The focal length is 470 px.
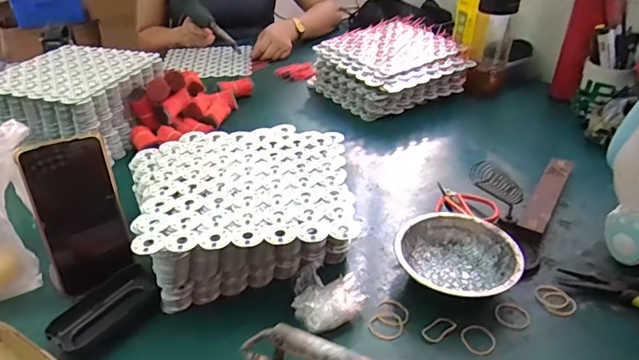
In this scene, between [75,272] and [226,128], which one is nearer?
[75,272]

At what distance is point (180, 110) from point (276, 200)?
37.4 cm

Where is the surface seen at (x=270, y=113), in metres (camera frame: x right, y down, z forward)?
(-0.090, -0.122, 0.867)

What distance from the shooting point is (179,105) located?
0.784 metres

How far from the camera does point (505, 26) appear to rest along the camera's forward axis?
862 mm

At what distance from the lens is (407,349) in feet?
1.472

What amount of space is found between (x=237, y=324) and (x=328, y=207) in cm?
15.1

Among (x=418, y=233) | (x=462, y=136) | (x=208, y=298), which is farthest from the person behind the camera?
(x=462, y=136)

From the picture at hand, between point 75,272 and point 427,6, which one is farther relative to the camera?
point 427,6

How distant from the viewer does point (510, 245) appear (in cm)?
51.1

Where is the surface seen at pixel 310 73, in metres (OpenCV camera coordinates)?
(-0.019, -0.225, 1.000)

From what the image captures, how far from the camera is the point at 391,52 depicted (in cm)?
88.8

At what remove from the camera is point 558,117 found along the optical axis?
2.583 ft

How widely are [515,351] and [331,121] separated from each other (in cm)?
50.1

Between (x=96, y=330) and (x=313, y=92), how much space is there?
0.628 meters

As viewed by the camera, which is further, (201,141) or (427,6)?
(427,6)

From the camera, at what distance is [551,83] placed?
897 millimetres

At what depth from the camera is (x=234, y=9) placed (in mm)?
1201

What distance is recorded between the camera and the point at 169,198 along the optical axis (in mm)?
492

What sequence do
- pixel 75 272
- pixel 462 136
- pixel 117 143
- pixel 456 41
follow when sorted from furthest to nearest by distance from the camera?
pixel 456 41
pixel 462 136
pixel 117 143
pixel 75 272

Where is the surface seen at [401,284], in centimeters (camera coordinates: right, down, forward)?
(9.0, 11.4, 51.6)

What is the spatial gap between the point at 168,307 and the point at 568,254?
1.481 ft

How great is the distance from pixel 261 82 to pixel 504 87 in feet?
1.553
